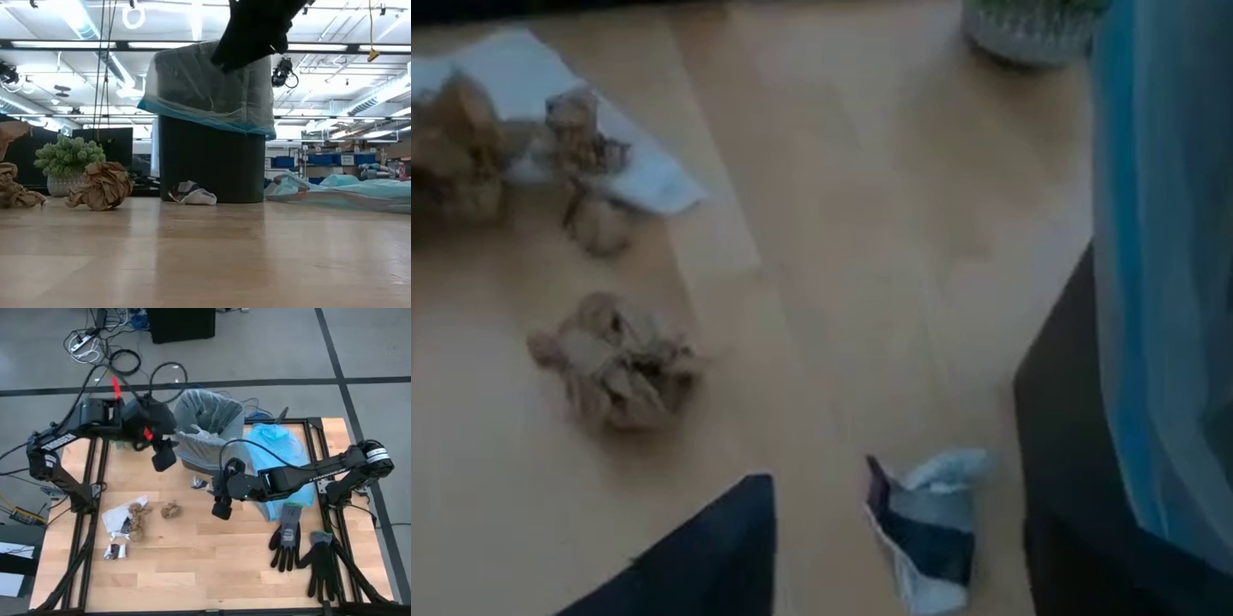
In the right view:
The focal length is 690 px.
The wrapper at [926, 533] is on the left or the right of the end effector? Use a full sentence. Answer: The lateral correction needed for the wrapper at [926, 533] is to the right.
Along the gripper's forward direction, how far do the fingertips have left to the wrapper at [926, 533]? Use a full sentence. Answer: The remaining forward travel before the fingers are even with the wrapper at [926, 533] is 6.9 in.
